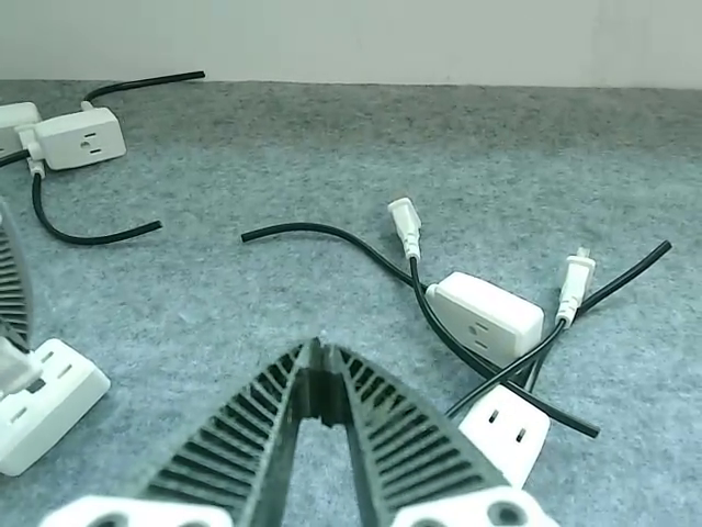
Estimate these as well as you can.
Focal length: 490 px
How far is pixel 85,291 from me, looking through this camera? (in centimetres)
Roughly 25 centimetres
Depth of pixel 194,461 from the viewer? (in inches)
Roughly 3 inches
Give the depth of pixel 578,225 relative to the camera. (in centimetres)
Roughly 30 centimetres
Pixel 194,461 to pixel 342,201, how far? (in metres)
Roughly 0.24 metres
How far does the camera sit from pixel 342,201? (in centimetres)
Roughly 31 centimetres
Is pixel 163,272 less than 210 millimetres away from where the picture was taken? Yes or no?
No
